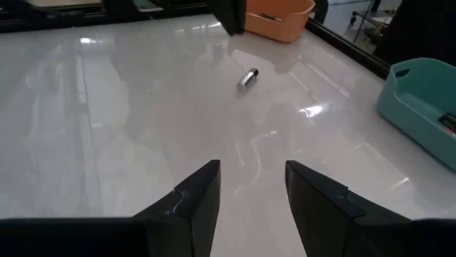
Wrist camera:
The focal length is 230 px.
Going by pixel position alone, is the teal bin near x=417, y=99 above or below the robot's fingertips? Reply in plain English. In the photo, the teal bin near x=417, y=99 is above the robot's fingertips.
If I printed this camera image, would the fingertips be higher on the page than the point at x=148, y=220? Yes.
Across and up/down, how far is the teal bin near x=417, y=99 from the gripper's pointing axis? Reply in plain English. To line the gripper up with the teal bin near x=417, y=99 in its own frame, it should move 0.266 m to the right and 0.021 m down.
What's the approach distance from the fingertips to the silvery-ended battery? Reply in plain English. Projected onto the approach axis, the distance from the fingertips to the silvery-ended battery comes to 0.248 m.
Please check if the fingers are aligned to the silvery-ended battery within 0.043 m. Yes
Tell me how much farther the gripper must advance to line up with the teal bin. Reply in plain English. Along the tool axis, the teal bin sits beyond the tool tip by 0.238 m.
